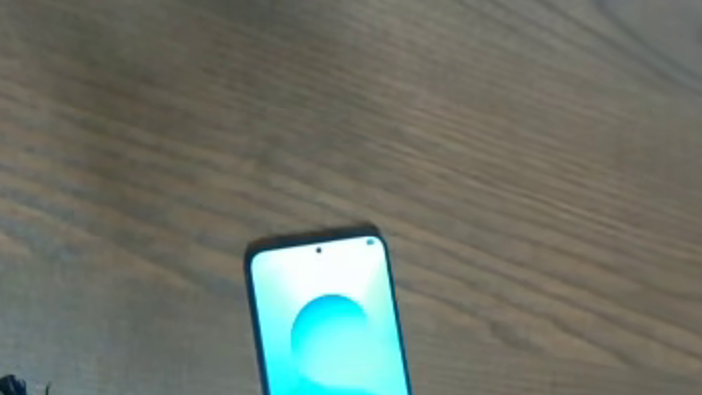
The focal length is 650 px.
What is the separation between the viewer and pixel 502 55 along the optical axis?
0.404 metres

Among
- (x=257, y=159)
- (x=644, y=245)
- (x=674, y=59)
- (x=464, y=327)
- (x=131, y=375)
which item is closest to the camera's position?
(x=131, y=375)

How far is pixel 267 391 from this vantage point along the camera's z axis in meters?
0.309

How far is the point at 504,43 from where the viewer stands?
0.407m

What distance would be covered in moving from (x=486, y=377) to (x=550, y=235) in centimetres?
9.6

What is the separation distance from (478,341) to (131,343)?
0.609 ft

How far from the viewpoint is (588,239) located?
40.5 cm

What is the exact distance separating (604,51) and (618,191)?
9.5 cm

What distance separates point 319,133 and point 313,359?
11.8 cm

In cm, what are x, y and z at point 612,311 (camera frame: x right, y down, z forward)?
(16.1, 7.1, 40.3)

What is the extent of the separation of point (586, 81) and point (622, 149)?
0.165 ft

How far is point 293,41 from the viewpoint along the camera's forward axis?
1.155 ft

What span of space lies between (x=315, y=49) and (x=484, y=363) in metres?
0.197

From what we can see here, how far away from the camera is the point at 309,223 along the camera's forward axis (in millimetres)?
338

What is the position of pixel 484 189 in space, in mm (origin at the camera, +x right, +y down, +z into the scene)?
(77, -4, 382)

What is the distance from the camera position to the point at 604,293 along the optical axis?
0.403m

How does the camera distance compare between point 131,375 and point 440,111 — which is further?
point 440,111

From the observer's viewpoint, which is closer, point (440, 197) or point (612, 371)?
point (440, 197)

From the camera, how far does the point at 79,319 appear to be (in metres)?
0.288

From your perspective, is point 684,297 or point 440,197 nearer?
point 440,197

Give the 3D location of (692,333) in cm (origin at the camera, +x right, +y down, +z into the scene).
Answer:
(22.3, 8.9, 42.5)

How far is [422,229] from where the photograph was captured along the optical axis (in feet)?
1.188

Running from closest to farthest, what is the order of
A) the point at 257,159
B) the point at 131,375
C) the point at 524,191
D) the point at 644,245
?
the point at 131,375 → the point at 257,159 → the point at 524,191 → the point at 644,245
